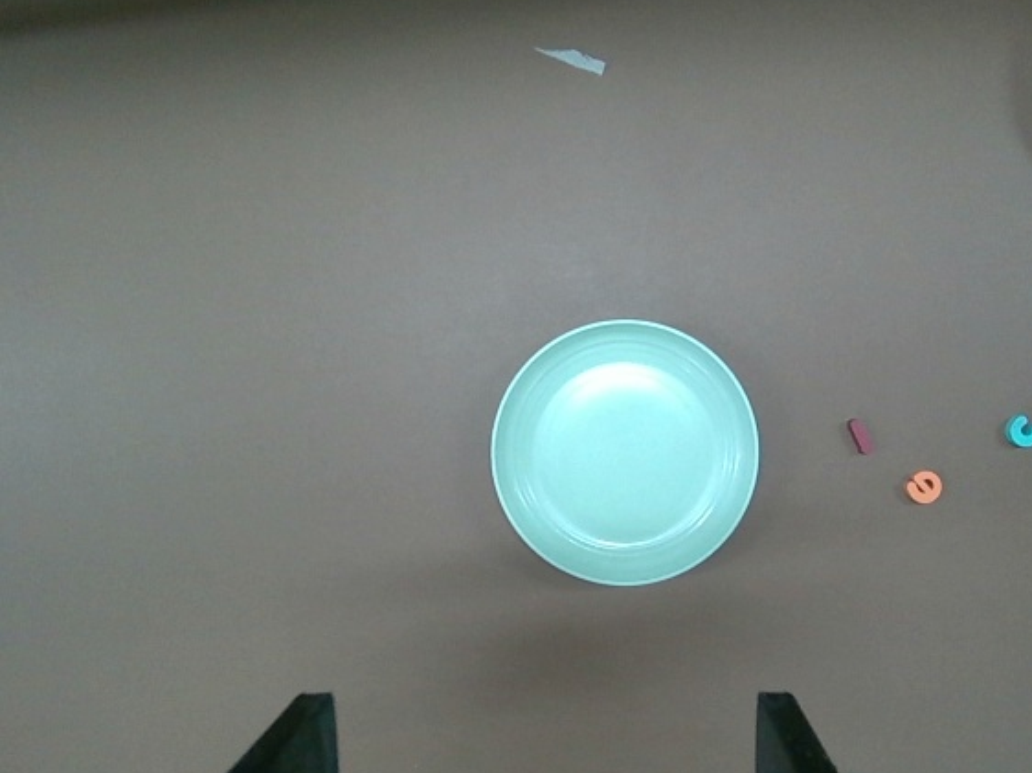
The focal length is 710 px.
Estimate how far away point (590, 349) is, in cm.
53.7
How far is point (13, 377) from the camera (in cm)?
54.4
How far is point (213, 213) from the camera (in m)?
0.537
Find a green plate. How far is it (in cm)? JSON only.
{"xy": [625, 452], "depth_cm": 54.6}
